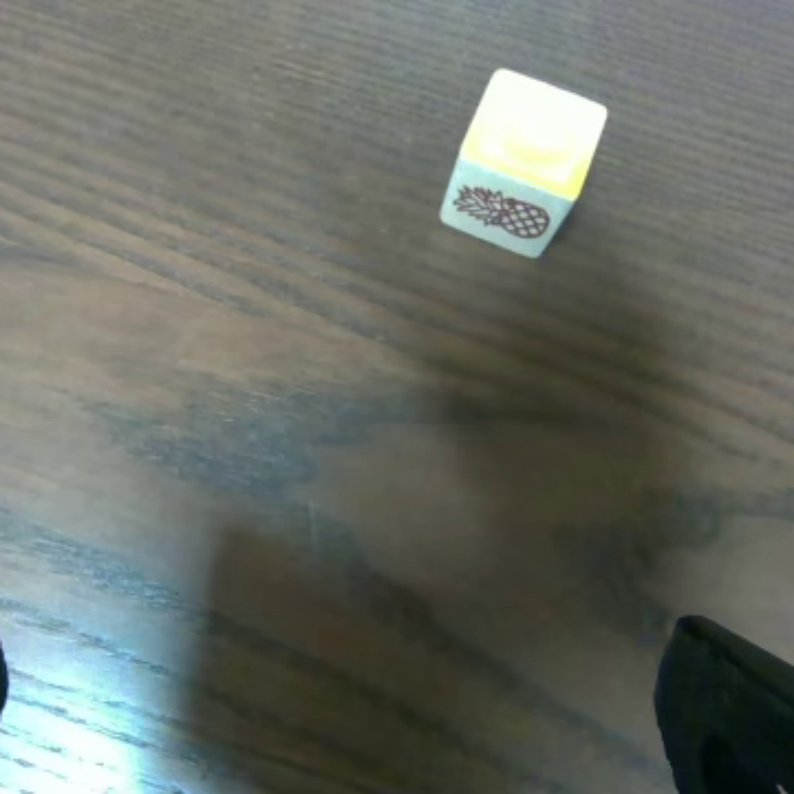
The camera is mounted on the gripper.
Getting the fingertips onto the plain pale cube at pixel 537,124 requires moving 5 cm right, 6 cm up and 11 cm forward.
